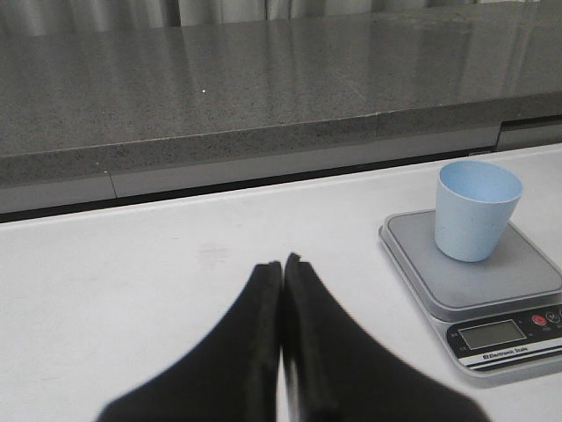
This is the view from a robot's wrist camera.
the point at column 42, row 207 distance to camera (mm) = 583
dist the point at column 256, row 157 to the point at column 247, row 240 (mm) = 135
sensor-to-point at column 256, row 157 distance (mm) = 612
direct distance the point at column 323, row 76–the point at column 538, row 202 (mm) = 381
